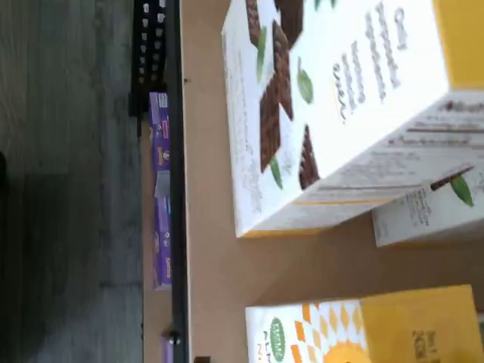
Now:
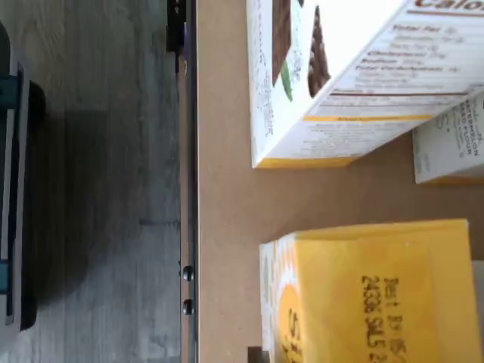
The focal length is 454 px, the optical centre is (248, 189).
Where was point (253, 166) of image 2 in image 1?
[238, 236]
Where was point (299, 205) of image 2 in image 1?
[279, 270]
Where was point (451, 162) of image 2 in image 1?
[407, 230]
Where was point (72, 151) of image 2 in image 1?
[31, 215]
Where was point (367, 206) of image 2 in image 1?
[338, 268]
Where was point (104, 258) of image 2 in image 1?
[63, 324]
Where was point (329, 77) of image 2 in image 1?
[319, 178]
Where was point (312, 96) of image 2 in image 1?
[303, 189]
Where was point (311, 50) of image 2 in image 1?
[302, 155]
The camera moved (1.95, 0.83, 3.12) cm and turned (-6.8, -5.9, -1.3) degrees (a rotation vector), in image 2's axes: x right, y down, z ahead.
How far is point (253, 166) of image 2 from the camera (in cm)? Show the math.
Match in image 1: (238, 236)
Lens distortion: small
Corrected for the turn = (238, 236) rotated by (6.8, 5.9, 1.3) degrees = (284, 182)
Parallax in x = 284 - 253 = 31 px
Pixels from centre = 284 - 248 = 36 px
Depth = (focal length * move right - pixels from centre * move ahead) / parallax = (454 * 1.95 - 36 * 3.12) / 31 = (885.3 - 112.32) / 31 = 772.98 / 31 = 24.9 cm
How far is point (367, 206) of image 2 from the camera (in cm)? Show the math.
Match in image 1: (338, 268)
Lens distortion: small
Corrected for the turn = (338, 268) rotated by (6.8, 5.9, 1.3) degrees = (385, 217)
Parallax in x = 385 - 367 = 18 px
Pixels from centre = 385 - 248 = 137 px
Depth = (focal length * move right - pixels from centre * move ahead) / parallax = (454 * 1.95 - 137 * 3.12) / 18 = (885.3 - 427.44) / 18 = 457.86 / 18 = 25.4 cm
